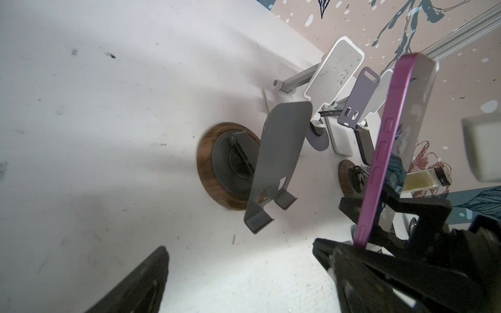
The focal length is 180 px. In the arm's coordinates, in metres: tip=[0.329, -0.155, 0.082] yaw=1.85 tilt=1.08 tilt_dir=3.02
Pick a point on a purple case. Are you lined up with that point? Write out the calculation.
Purple case: at (385, 130)
Going straight down, the gripper lands at: (198, 252)
Error right in the picture ~ 0.047 m
Error up in the picture ~ 0.057 m
Picture right, in the arm's axes = (cos(yaw), sin(yaw)) = (cos(1.85), sin(1.85)) = (-0.276, 0.961)
Picture up, in the arm's axes = (-sin(yaw), cos(yaw)) = (-0.961, -0.276)
Move = error right * picture right + error up * picture up = 0.047 * (-0.276, 0.961) + 0.057 * (-0.961, -0.276) = (-0.068, 0.029) m
Goal = tip + move = (0.329, -0.155) + (-0.068, 0.029) = (0.261, -0.126) m
Distance to move = sqrt((-0.068)**2 + 0.029**2) = 0.074 m
Lined up (within 0.02 m)? 0.074 >= 0.02, so no
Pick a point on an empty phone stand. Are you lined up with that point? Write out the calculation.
Empty phone stand: at (279, 162)
Going straight down, the gripper lands at: (198, 252)
Error right in the picture ~ 0.040 m
Error up in the picture ~ 0.064 m
Picture right, in the arm's axes = (cos(yaw), sin(yaw)) = (cos(1.85), sin(1.85)) = (-0.276, 0.961)
Picture up, in the arm's axes = (-sin(yaw), cos(yaw)) = (-0.961, -0.276)
Move = error right * picture right + error up * picture up = 0.040 * (-0.276, 0.961) + 0.064 * (-0.961, -0.276) = (-0.073, 0.021) m
Goal = tip + move = (0.329, -0.155) + (-0.073, 0.021) = (0.256, -0.134) m
Distance to move = sqrt((-0.073)**2 + 0.021**2) = 0.076 m
Lined up (within 0.02 m)? 0.076 >= 0.02, so no
